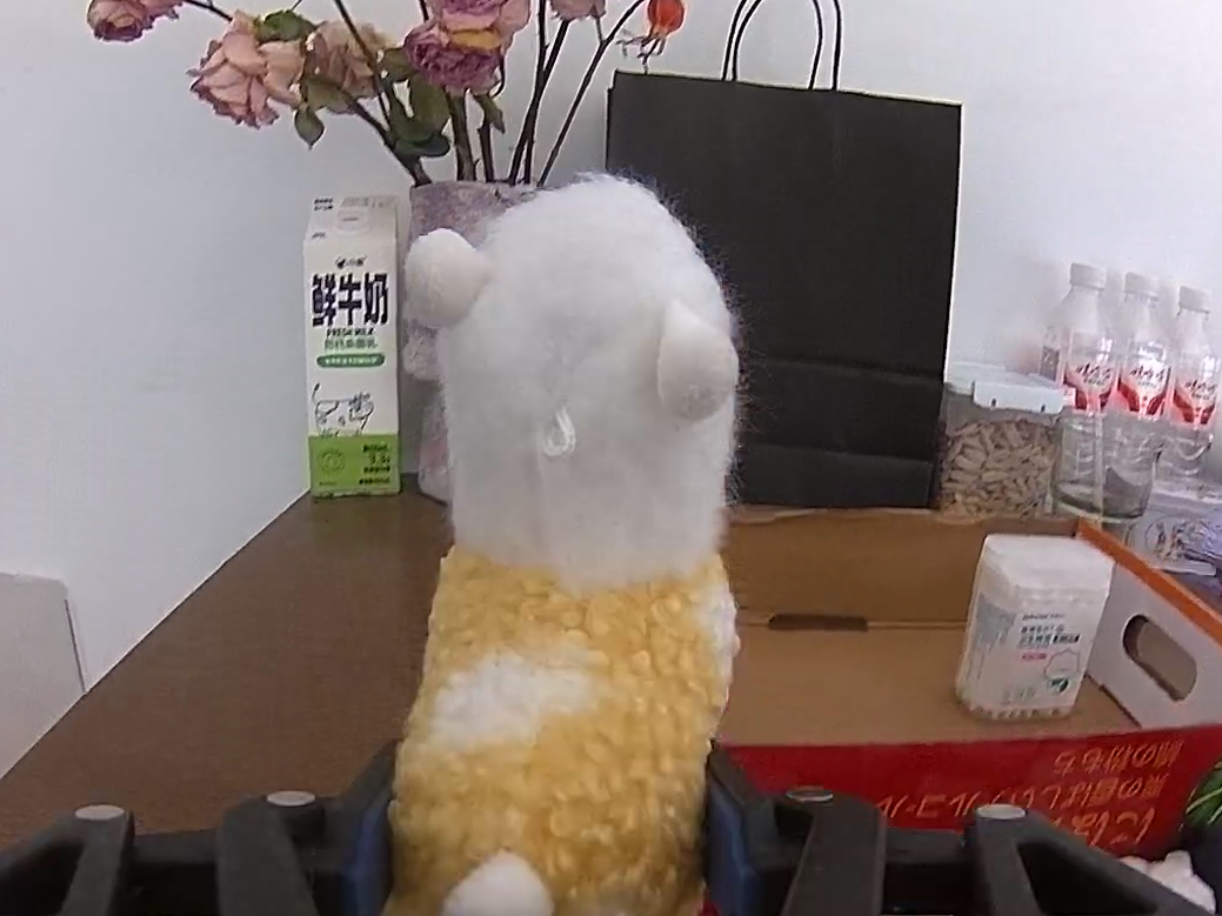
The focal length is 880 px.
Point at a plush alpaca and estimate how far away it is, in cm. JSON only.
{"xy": [572, 602], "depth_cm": 13.3}
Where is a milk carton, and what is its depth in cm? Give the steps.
Position in the image: (349, 348)
Edges: (306, 346), (400, 347)
Span in pixels = √((400 − 306)² + (347 − 346)²) = 94 px
Actual span ≈ 7.2 cm
Distance = focal length × actual span / span in pixels = 880 × 7.2 / 94 = 67.4 cm
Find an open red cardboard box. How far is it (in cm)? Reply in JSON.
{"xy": [1183, 755], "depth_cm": 24.9}
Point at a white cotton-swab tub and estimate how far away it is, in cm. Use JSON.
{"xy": [1037, 632], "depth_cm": 36.1}
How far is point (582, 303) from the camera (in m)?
0.121
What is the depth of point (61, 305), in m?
0.747
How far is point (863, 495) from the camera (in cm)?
61.3
